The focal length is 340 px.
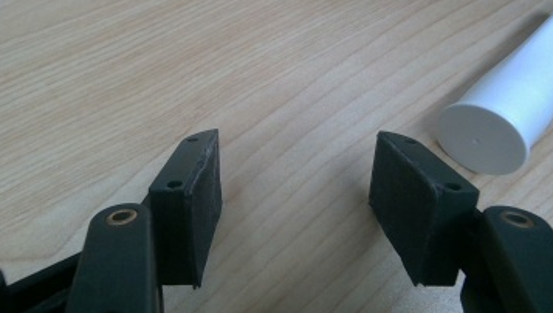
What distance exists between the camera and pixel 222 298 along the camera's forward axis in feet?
0.33

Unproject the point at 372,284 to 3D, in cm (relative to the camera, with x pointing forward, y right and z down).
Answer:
(10.0, 2.8, 3.8)

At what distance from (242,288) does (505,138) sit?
8.7 cm

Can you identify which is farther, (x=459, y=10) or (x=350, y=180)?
(x=459, y=10)

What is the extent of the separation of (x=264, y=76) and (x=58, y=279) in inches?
3.76

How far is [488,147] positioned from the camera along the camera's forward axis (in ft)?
0.34

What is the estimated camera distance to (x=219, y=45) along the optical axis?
0.456 feet

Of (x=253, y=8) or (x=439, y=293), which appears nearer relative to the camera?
(x=439, y=293)

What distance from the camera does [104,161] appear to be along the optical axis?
0.386ft

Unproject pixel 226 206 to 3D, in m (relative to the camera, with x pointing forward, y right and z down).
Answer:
(0.111, -0.016, 0.016)

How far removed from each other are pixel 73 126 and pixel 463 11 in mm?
167

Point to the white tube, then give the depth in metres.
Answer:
[527,93], 0.099 metres

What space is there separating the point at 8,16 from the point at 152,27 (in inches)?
2.75

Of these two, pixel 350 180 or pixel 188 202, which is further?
pixel 350 180

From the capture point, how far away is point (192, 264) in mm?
74

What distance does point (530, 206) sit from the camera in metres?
0.11

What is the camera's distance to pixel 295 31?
0.464 ft

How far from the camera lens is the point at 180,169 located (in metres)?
0.08
